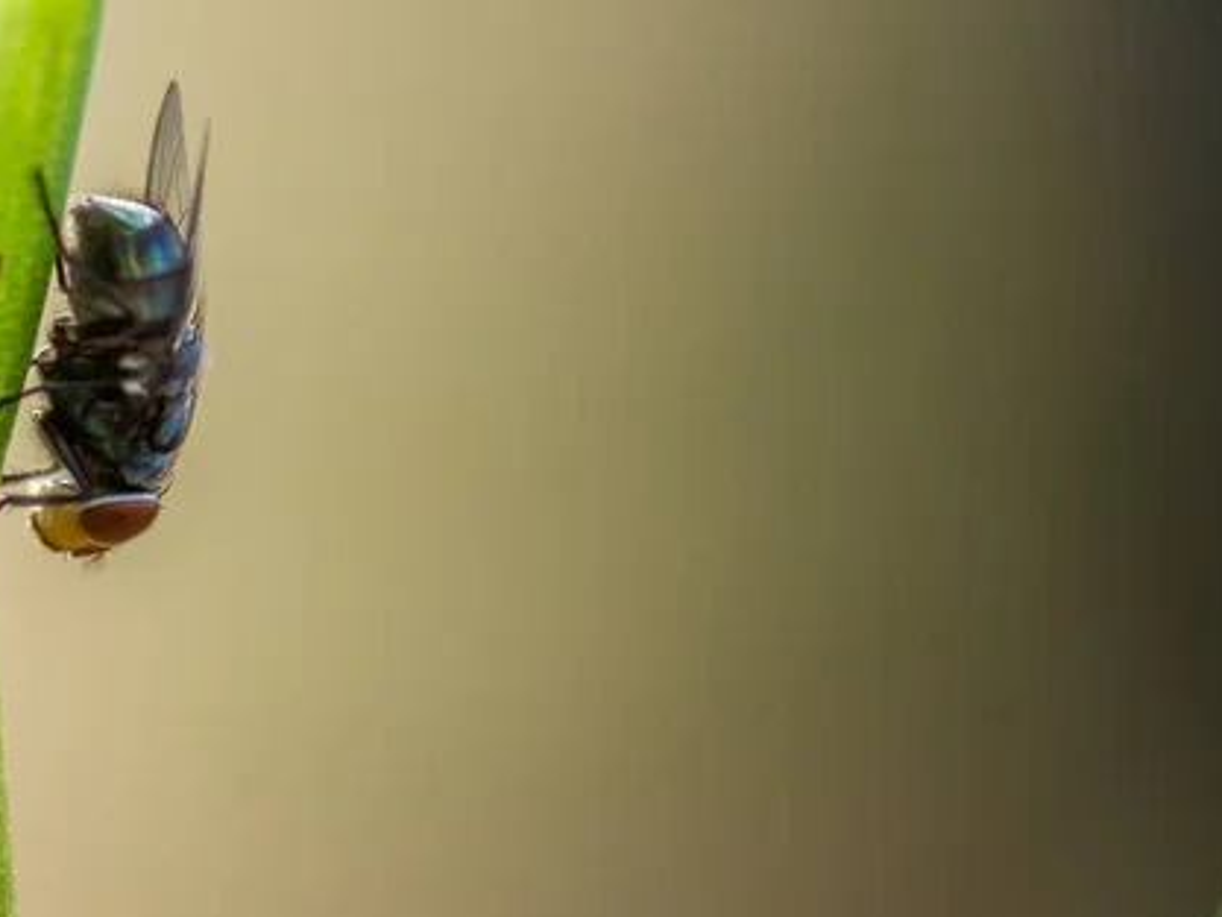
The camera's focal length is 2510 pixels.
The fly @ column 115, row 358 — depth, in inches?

Its depth is about 2.2 in.

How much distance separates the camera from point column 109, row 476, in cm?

5.8 cm or so.

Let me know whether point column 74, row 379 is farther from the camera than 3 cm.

Yes

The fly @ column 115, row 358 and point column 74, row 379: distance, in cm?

Best guess: 0.1 cm.

